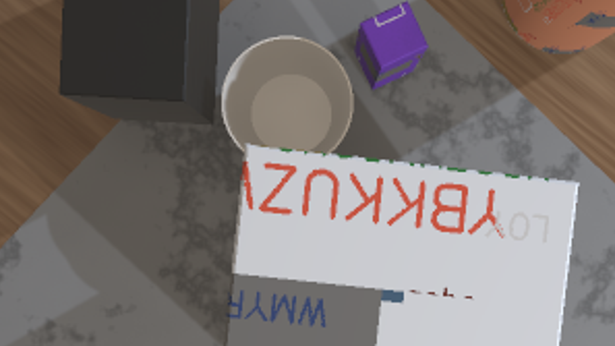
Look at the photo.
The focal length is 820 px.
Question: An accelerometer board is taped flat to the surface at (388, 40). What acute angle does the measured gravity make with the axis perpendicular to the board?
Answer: approx. 0°

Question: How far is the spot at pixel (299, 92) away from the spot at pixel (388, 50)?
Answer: approx. 79 mm

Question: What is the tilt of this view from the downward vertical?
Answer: approx. 3°

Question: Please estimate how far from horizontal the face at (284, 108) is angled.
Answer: approx. 0°

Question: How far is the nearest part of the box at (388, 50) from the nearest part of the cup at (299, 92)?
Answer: approx. 14 mm

